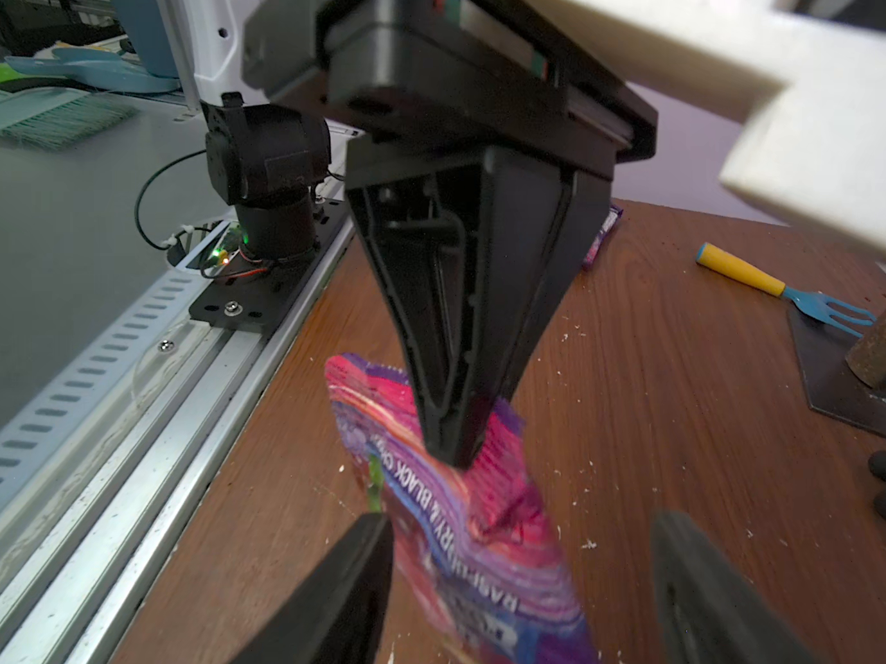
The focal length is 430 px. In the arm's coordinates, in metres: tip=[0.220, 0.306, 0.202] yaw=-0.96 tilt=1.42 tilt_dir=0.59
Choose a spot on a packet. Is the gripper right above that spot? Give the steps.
Packet: pixel (469, 544)
Where the gripper would land: (486, 604)
Offset right in the image: about -0.006 m
Offset up in the image: about 0.010 m
Image right, in the arm's axes = (cos(yaw), sin(yaw)) = (cos(-0.96), sin(-0.96)) = (0.574, -0.819)
Image up, in the arm's axes = (-sin(yaw), cos(yaw)) = (0.819, 0.574)
Move = offset right * image right + offset up * image up = -0.006 * (0.574, -0.819) + 0.010 * (0.819, 0.574) = (0.005, 0.011) m
Target = tip + move = (0.220, 0.306) + (0.005, 0.011) = (0.225, 0.317) m
Length of the move = sqrt(0.005^2 + 0.011^2) = 0.012 m
Lined up (within 0.02 m)? 0.012 < 0.02, so yes
